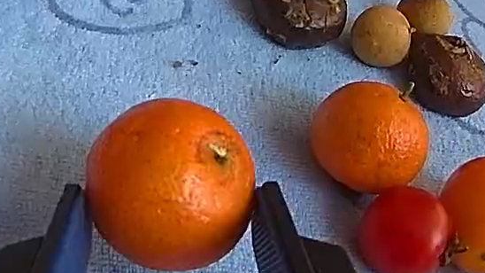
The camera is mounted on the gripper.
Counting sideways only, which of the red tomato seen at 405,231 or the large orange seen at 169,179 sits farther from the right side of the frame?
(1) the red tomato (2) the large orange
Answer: 2
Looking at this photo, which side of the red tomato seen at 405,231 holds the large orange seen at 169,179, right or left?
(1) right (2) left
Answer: 2
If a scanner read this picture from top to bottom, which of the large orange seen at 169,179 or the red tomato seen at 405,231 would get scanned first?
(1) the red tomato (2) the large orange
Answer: 2
